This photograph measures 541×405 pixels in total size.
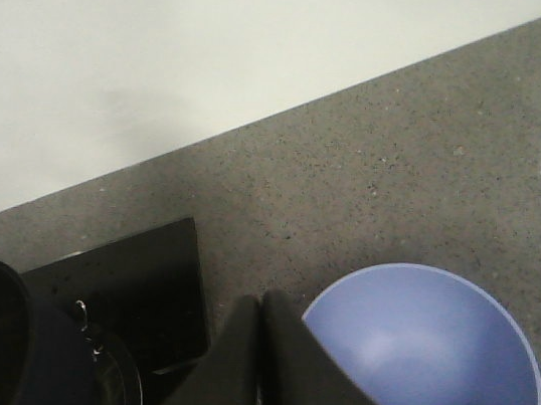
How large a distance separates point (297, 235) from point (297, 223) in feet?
0.04

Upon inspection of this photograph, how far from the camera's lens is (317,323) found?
14.04 inches

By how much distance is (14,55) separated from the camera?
45.8 centimetres

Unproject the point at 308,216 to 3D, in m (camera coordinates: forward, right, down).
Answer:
(0.479, 0.037, 0.014)

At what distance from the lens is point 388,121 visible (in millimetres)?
519

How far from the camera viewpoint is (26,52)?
45.9 centimetres

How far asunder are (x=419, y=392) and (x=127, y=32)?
398mm

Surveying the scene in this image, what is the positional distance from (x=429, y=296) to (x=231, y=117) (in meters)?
0.32

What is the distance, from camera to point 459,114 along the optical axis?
19.74 inches

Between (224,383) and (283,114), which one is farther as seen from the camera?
(283,114)

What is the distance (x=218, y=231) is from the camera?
497mm

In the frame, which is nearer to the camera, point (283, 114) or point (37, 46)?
point (37, 46)

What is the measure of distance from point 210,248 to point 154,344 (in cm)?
10.3

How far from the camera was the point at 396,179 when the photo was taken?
1.566 feet

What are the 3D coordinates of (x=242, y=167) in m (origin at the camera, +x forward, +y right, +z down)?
(0.536, -0.030, -0.039)

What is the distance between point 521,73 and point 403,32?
12.7 centimetres

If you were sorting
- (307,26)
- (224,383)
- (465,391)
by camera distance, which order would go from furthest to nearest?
(307,26) > (465,391) > (224,383)

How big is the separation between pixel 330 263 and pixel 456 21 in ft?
1.02

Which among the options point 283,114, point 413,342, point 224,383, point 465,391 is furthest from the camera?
point 283,114

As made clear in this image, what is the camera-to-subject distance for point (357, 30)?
521mm

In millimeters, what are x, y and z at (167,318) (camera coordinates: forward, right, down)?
(450, -94, 105)

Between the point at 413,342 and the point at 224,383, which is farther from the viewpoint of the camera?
the point at 413,342

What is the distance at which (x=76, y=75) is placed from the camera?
0.49 m
